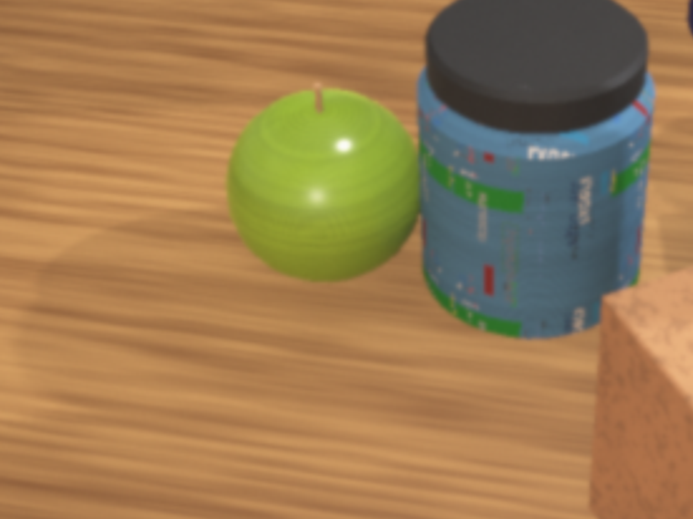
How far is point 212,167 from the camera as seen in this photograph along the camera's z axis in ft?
1.918

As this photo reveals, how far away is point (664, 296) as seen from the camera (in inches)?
15.26

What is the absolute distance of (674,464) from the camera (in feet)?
1.239

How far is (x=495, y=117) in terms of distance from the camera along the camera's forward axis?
44.3 centimetres

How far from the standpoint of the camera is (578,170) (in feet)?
1.474

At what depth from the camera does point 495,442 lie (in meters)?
0.467
